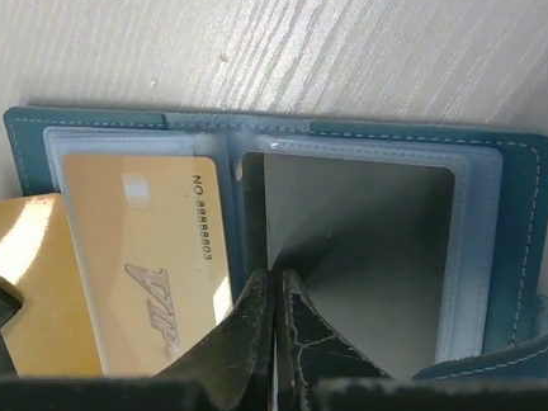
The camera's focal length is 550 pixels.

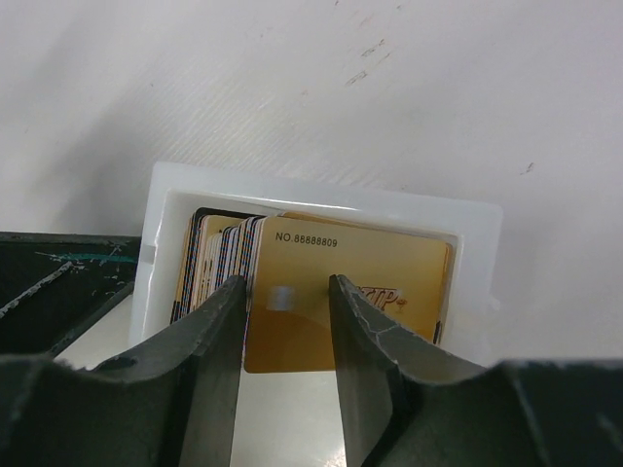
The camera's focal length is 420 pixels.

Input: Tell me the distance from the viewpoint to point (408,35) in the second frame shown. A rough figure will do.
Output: Approx. 20 centimetres.
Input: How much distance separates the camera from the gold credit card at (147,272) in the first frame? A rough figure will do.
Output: Approx. 17 centimetres.
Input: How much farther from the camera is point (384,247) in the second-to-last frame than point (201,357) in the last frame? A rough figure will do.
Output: 7 centimetres.
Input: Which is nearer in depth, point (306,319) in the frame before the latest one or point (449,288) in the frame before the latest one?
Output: Point (306,319) in the frame before the latest one.
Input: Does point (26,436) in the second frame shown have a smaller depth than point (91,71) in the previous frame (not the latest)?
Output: Yes.
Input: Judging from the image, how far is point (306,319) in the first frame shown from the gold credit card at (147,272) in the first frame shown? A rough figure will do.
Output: Approx. 8 centimetres.
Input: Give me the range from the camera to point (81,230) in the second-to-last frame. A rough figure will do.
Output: Approx. 17 centimetres.
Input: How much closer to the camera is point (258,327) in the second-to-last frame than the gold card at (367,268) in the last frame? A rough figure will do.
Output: 5 centimetres.
